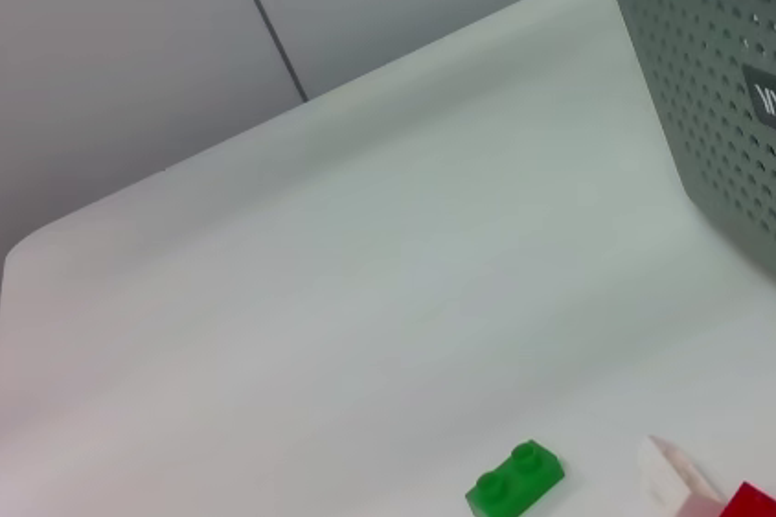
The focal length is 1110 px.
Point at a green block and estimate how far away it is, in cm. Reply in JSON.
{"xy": [504, 492], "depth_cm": 37.5}
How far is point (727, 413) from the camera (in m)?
0.383
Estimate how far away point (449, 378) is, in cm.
45.5
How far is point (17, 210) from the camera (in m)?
0.790
